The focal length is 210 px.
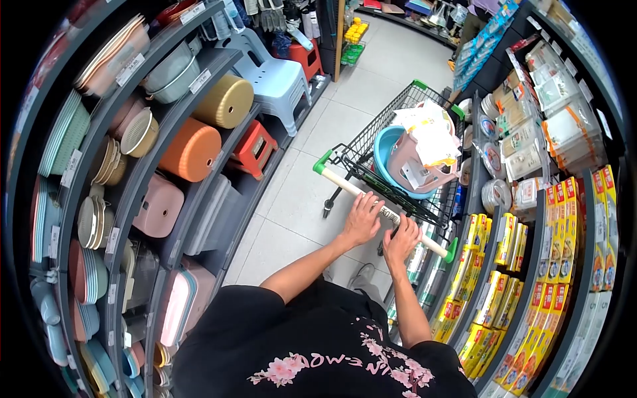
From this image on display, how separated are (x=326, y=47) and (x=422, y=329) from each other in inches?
73.38

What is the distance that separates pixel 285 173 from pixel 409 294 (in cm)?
128.9

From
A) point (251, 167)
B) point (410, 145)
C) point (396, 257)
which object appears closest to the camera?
point (396, 257)

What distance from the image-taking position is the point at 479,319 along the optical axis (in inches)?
19.50

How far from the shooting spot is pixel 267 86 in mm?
1093

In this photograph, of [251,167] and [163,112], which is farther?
[251,167]

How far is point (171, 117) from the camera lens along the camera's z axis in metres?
0.52

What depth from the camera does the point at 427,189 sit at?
784 mm

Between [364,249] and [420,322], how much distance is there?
1010mm

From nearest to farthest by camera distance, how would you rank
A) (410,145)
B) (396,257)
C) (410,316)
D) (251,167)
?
1. (410,316)
2. (396,257)
3. (410,145)
4. (251,167)

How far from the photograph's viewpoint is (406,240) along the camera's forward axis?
542 mm

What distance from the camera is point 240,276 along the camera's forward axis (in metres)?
1.39

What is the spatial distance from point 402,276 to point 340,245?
7.73 inches

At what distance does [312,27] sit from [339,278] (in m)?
1.79

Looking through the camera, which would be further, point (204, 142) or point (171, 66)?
point (204, 142)

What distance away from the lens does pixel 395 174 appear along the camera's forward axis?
813 millimetres

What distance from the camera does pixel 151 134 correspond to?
0.46 m

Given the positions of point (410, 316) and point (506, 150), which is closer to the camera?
point (410, 316)

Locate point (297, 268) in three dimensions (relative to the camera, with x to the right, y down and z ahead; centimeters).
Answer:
(-5.8, 14.6, 43.7)

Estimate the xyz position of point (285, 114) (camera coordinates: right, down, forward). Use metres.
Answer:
(-0.244, -0.573, 1.240)

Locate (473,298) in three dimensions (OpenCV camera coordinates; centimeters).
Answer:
(56.2, 35.6, 55.0)

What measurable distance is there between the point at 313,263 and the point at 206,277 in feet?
3.41

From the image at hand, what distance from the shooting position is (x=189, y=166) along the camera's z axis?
0.70 m
